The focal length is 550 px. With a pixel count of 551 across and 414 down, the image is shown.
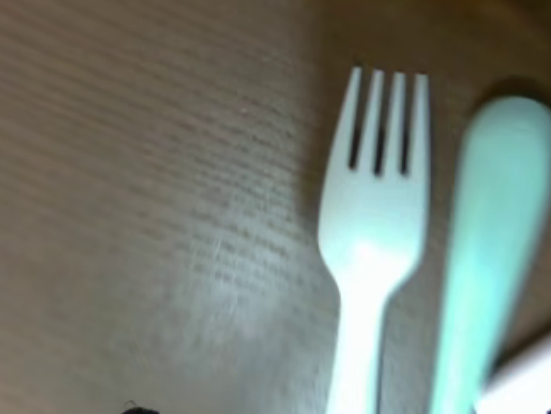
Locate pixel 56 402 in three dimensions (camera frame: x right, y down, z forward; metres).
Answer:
(-0.069, 0.063, 0.181)

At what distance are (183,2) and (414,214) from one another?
7.5 centimetres

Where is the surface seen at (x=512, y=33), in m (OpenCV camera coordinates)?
(0.055, -0.040, 0.124)

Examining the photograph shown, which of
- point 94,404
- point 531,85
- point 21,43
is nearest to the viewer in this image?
point 531,85

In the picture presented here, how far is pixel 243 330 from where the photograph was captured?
0.160 meters

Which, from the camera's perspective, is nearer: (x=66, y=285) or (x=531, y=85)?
(x=531, y=85)

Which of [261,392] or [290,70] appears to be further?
[261,392]

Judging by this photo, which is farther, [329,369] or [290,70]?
[329,369]

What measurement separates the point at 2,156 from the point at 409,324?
120mm

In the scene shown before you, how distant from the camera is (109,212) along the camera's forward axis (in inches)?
6.23

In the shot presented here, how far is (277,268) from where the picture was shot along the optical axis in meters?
0.153

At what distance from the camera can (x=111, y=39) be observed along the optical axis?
0.145 metres

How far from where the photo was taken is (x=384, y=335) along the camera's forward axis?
151 millimetres

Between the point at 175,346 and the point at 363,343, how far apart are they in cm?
5.6

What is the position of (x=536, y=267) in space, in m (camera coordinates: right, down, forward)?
(0.069, 0.016, 0.137)

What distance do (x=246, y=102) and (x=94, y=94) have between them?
4.0 centimetres

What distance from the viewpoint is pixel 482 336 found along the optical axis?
0.458ft

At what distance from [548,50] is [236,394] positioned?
128mm

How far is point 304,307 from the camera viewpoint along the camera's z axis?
154 mm

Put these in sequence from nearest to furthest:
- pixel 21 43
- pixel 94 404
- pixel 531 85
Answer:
1. pixel 531 85
2. pixel 21 43
3. pixel 94 404

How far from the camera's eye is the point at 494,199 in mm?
126

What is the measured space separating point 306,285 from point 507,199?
59mm

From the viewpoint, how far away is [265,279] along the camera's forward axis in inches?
6.07
